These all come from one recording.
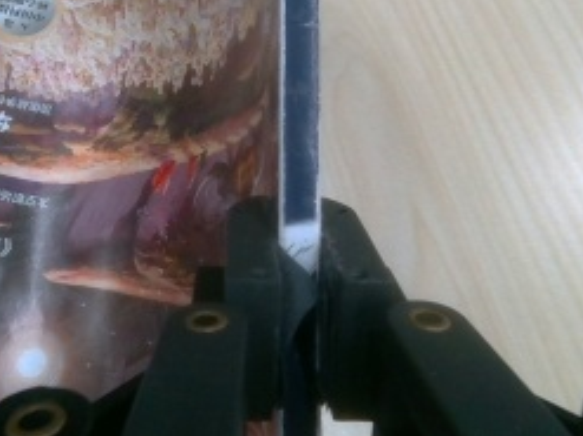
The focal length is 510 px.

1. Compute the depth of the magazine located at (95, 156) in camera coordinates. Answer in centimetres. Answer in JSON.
{"result_cm": 17.1}
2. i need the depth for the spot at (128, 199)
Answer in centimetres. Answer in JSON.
{"result_cm": 16.6}
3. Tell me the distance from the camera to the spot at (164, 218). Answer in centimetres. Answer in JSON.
{"result_cm": 16.0}
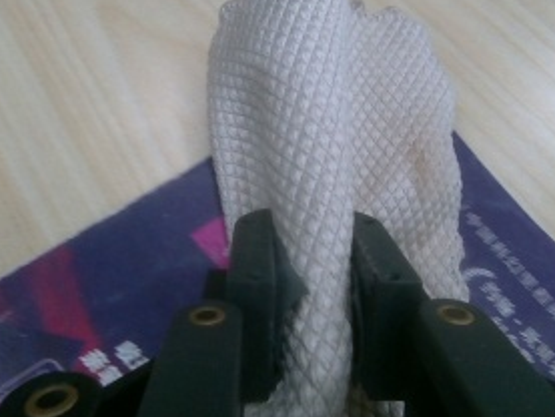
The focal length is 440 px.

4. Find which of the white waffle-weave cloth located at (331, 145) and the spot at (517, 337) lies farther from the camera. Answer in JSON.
{"result": "spot at (517, 337)"}
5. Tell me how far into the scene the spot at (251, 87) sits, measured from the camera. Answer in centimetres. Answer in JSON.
{"result_cm": 9.5}
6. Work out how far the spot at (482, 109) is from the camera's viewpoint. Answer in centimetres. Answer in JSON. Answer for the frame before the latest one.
{"result_cm": 23.3}
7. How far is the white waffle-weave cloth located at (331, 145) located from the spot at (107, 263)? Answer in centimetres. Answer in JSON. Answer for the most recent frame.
{"result_cm": 6.5}
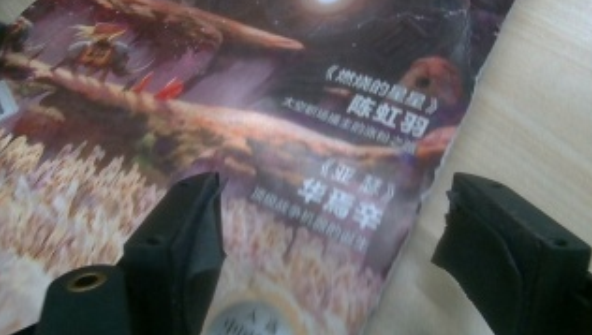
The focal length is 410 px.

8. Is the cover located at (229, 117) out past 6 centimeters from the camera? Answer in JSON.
{"result": true}
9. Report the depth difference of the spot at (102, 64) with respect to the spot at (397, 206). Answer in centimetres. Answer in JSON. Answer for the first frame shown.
{"result_cm": -2.9}
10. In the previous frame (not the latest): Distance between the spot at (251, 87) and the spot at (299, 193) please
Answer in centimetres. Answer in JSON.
{"result_cm": 2.8}
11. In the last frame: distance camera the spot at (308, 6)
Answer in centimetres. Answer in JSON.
{"result_cm": 15.8}
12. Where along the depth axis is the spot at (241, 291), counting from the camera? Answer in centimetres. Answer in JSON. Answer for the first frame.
{"result_cm": 7.5}
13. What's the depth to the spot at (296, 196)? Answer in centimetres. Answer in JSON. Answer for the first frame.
{"result_cm": 8.6}
